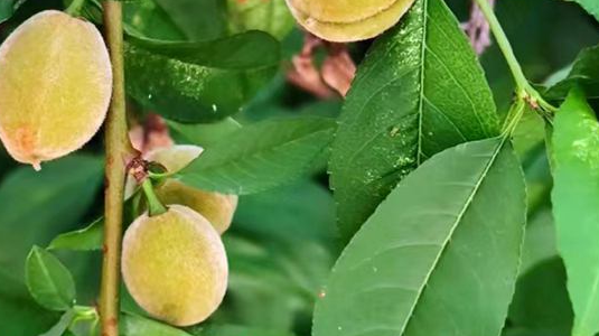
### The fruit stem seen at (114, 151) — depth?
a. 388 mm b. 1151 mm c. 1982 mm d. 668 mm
a. 388 mm

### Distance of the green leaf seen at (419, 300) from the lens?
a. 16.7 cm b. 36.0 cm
b. 36.0 cm

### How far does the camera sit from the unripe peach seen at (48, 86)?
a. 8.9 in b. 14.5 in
b. 14.5 in

